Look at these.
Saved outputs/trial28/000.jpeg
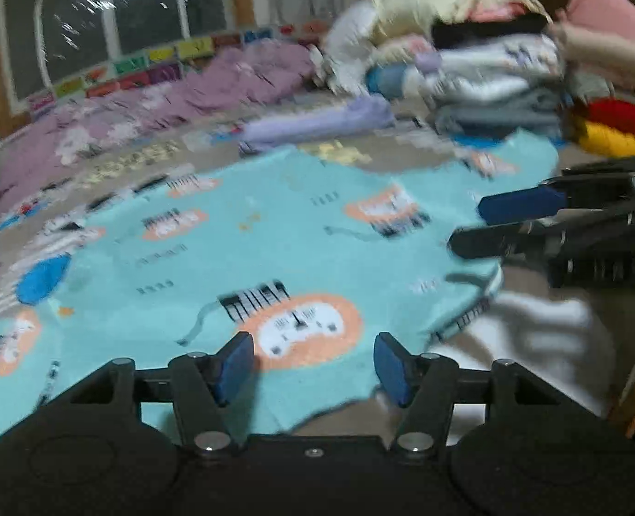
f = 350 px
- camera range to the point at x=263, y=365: 0.161 m
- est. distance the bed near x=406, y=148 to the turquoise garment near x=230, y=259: 0.320 m
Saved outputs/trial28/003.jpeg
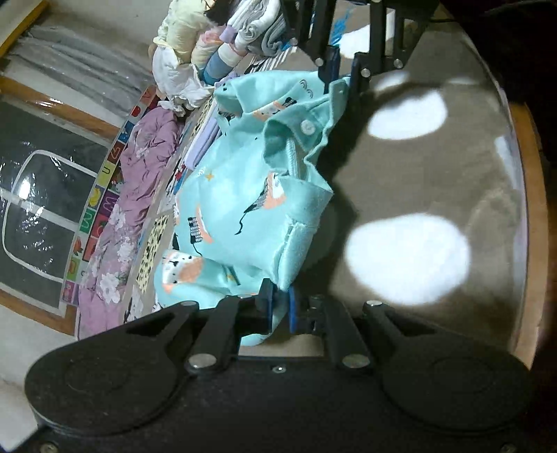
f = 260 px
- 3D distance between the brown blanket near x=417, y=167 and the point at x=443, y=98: 0.060 m
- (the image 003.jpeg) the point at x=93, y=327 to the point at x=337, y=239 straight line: 1.700 m
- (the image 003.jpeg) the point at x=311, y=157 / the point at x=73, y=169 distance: 1.878 m
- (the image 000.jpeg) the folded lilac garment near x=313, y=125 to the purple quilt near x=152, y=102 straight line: 1.102 m
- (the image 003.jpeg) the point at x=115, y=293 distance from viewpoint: 1.167 m
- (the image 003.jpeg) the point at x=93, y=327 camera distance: 1.206 m
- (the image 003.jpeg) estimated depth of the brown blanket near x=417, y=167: 0.147 m
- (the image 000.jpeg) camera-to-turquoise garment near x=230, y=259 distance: 0.239 m
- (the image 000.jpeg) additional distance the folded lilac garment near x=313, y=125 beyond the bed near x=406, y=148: 0.104 m
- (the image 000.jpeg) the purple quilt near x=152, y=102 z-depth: 1.262 m
